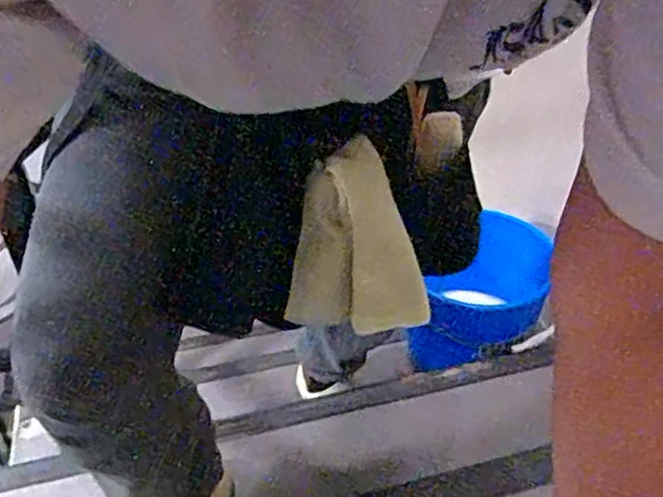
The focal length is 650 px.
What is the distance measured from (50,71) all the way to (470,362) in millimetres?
805

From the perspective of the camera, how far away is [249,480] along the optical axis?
831 mm

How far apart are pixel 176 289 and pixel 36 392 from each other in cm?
12.6

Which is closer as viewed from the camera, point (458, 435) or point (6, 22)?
point (6, 22)

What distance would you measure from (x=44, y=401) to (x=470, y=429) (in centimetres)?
54.8

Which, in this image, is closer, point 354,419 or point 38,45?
point 38,45

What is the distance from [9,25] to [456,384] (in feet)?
2.644

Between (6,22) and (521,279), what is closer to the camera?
(6,22)

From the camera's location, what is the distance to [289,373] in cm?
116.9

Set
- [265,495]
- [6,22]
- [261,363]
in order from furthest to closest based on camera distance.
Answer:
[261,363], [265,495], [6,22]

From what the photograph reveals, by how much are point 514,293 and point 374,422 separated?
0.962ft

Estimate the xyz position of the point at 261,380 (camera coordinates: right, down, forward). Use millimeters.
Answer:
(-126, 238, 1180)

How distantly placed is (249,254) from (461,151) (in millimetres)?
195

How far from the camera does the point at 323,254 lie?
0.545 meters

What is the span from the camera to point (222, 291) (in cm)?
53.5

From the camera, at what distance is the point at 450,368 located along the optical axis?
0.939m

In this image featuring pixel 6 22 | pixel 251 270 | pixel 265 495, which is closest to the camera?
pixel 6 22

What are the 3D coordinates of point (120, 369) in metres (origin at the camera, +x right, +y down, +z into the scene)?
(-0.169, 0.097, 0.531)

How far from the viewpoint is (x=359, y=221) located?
53.1cm

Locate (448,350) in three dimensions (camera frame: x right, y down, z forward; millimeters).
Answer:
(175, 152, 967)

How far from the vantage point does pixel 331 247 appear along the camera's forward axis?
537 mm

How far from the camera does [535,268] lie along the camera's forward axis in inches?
38.99

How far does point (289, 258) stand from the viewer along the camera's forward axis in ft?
1.792
